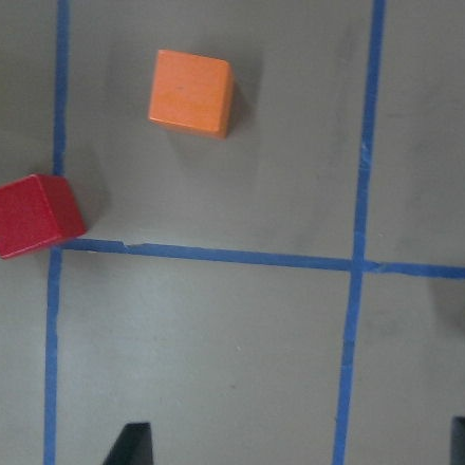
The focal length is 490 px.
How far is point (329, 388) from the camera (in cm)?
41.1
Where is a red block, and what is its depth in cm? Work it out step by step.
Location: (31, 214)
Edges: (18, 179), (44, 247)
Apparent size = √((44 - 18)² + (247 - 179)²) = 73 px
True size ≈ 5.1 cm
Distance from the camera = focal length × true size / apparent size = 490 × 5.1 / 73 = 34.2 cm
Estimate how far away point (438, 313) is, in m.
0.402
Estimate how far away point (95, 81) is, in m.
0.386
